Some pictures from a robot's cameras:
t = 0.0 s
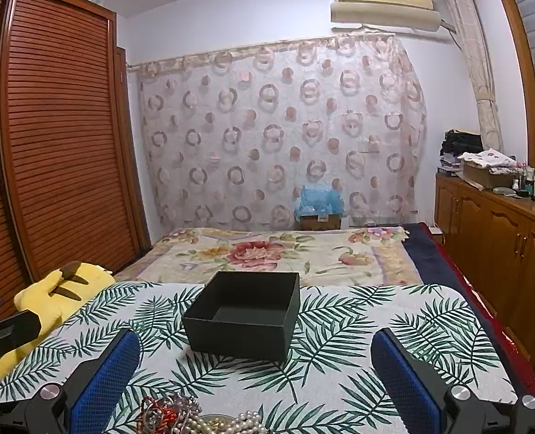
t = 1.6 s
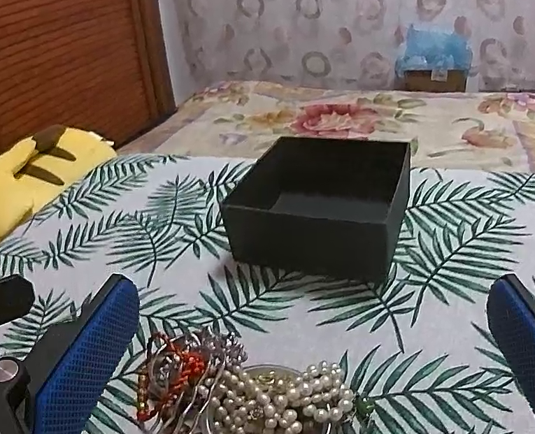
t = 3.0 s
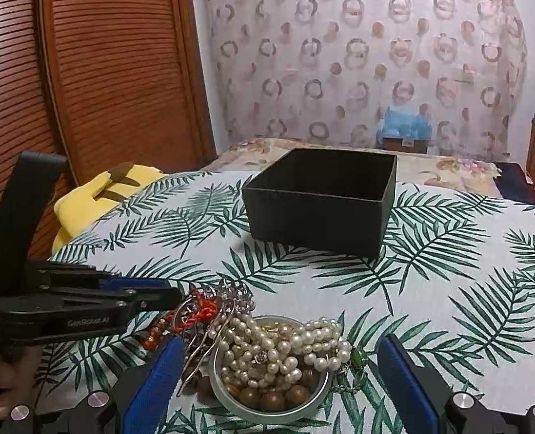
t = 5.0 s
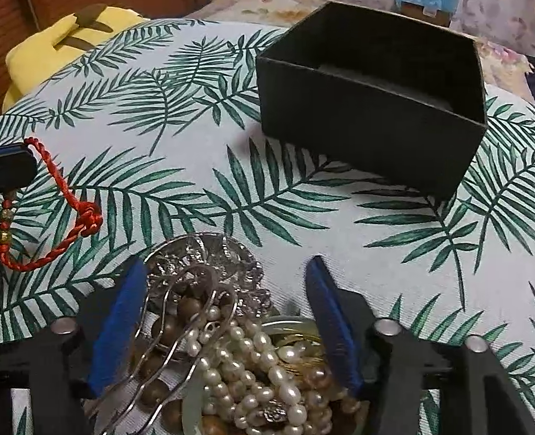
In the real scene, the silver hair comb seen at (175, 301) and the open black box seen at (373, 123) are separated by 13 centimetres, point to point.
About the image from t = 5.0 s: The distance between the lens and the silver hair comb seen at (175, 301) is 13 centimetres.
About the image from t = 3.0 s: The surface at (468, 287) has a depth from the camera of 20 centimetres.
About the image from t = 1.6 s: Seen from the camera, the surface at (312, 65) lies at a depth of 217 centimetres.
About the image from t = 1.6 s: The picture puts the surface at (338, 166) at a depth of 40 centimetres.
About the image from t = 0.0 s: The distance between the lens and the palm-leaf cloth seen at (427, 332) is 31 centimetres.
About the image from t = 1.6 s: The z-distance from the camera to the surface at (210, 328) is 30 centimetres.
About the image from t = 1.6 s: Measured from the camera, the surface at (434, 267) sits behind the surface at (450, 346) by 6 centimetres.
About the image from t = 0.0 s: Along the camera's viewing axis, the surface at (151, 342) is 35 centimetres out.
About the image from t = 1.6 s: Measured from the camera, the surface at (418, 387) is 23 centimetres away.
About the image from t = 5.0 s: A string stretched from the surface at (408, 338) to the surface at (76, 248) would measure 16 centimetres.
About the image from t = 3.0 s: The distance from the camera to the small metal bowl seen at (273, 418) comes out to 13 centimetres.
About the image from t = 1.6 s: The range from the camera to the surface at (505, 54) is 178 centimetres.
